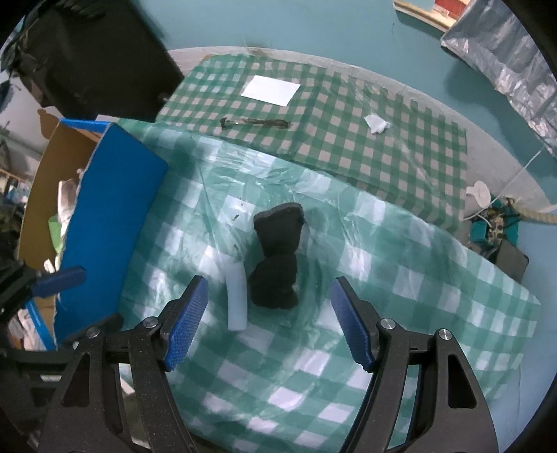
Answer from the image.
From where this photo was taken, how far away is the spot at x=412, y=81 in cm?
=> 48.5 cm
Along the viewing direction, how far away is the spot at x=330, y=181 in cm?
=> 21.8 cm
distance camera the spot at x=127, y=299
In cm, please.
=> 23.6 cm
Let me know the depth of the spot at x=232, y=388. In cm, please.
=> 19.6 cm
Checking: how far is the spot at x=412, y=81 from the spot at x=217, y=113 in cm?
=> 70.6 cm
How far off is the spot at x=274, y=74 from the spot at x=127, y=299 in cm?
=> 81.9 cm
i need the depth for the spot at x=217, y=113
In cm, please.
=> 68.0 cm
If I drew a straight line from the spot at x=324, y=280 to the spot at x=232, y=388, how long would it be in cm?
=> 16.8 cm
